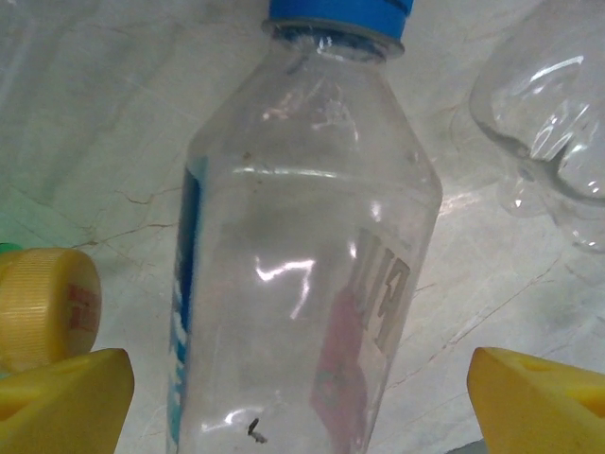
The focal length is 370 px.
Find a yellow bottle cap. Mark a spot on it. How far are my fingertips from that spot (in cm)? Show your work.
Where the fingertips would meet: at (300, 368), depth ≈ 9.3 cm
Yellow bottle cap: at (47, 307), depth ≈ 7.8 cm
Ahead = object depth - fingertip depth = 7.8 - 9.3 = -1.5 cm
Right of the fingertips ≈ -5.4 cm
Down from the fingertips ≈ -1.8 cm
Distance = √(ahead² + right² + down²) = √((-1.5)² + (-5.4)² + (-1.8)²) = 5.9 cm
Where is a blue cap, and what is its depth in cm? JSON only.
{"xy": [340, 13], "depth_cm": 7.0}
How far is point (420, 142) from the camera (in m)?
0.122
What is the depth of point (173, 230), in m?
0.119
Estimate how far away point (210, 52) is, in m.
0.104
